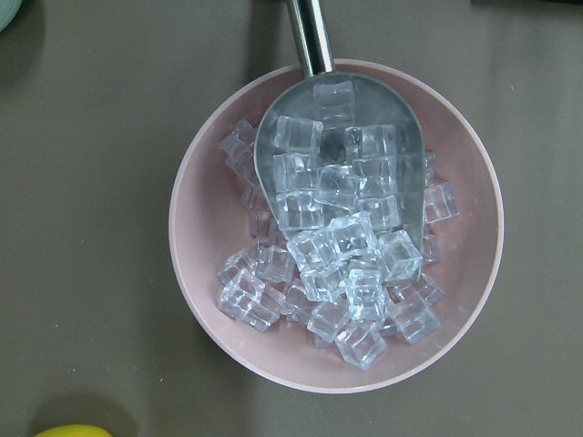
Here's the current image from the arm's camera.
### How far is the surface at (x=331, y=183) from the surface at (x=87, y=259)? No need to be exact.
22 centimeters

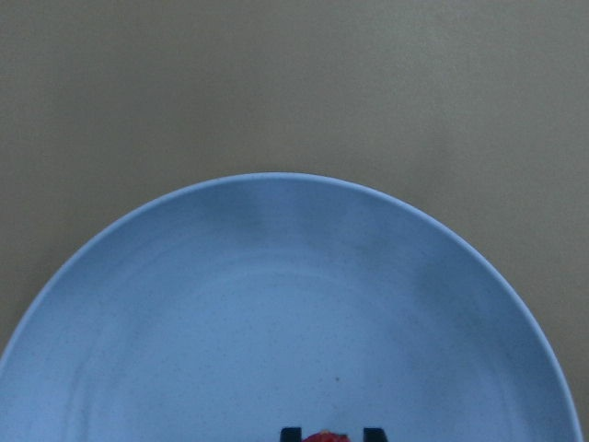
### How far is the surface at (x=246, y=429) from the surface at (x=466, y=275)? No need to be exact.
11 centimeters

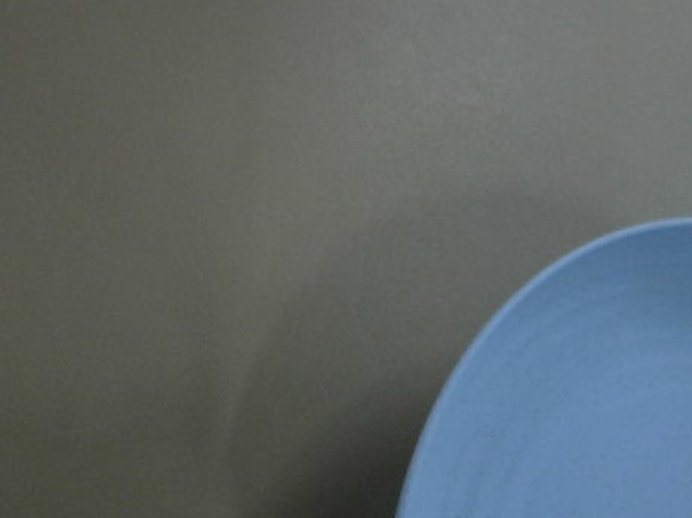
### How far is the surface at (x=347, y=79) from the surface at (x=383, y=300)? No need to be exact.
8 centimeters

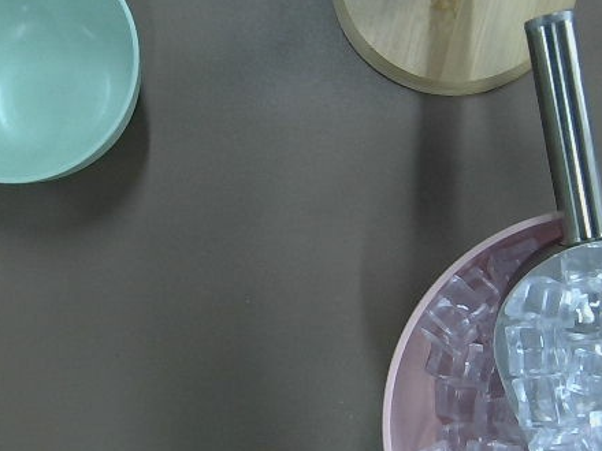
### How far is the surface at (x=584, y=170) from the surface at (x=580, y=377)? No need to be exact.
10 centimeters

